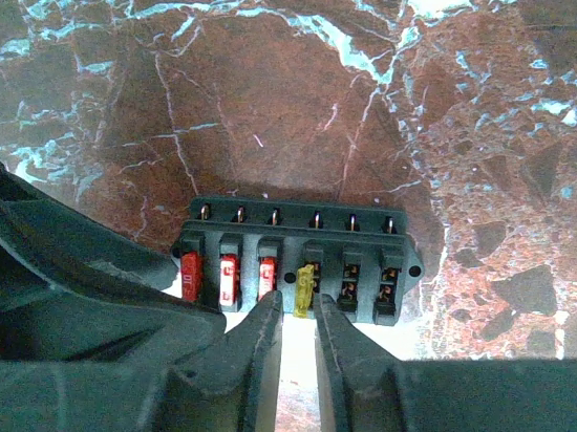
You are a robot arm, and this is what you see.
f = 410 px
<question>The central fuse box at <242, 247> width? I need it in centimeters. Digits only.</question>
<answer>4.6</answer>
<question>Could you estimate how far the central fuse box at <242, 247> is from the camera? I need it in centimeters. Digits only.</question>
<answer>16.7</answer>
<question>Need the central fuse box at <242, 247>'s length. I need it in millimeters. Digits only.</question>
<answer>111</answer>
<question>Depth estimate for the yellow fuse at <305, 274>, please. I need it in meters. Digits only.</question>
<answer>0.162</answer>
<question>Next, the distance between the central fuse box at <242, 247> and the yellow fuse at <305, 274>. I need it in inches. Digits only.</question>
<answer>1.1</answer>
